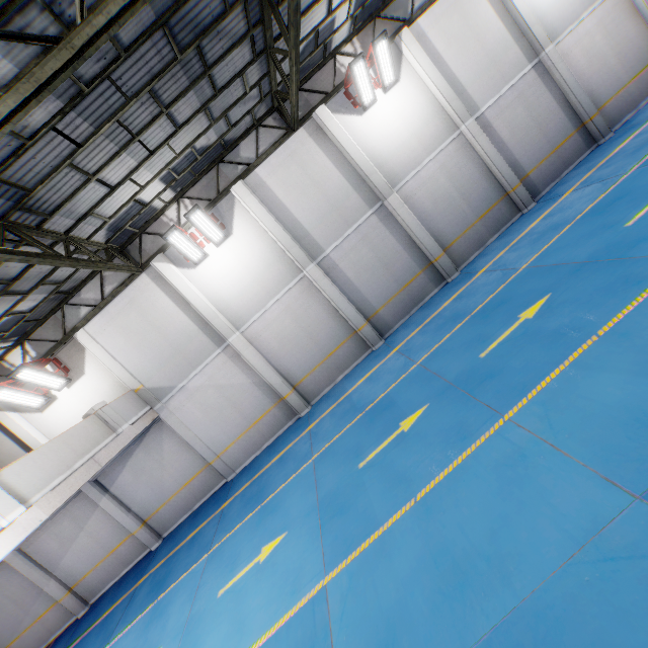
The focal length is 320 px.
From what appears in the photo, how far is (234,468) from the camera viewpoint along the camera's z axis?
12.9m

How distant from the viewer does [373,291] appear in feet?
41.4

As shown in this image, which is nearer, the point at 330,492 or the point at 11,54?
the point at 11,54

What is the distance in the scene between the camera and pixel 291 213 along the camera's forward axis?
12047 mm

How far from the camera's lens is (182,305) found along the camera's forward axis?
12.1 m

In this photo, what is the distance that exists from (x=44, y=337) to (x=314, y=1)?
1389 cm

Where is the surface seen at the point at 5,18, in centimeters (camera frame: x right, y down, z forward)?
(-434, -416, 442)

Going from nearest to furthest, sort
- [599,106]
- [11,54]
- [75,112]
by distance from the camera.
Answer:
[11,54], [75,112], [599,106]

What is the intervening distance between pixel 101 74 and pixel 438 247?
10.8 metres

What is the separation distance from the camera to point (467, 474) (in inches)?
196

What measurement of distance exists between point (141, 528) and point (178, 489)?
2.00m

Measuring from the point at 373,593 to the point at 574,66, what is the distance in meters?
18.1

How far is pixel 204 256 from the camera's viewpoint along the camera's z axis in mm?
11773

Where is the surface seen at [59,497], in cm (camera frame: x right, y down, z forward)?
(-594, 390, 727)

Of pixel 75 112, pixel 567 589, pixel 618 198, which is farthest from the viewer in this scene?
pixel 618 198

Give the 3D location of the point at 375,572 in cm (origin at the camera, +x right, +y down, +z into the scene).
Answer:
(76, 367, 479)

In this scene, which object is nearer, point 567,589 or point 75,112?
point 567,589

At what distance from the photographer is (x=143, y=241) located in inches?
463

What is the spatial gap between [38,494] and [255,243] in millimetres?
9153

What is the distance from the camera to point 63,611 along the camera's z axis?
13.1 meters

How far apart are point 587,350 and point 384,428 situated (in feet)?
14.1

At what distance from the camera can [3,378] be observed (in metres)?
11.8

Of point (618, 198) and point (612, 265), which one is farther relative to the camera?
point (618, 198)
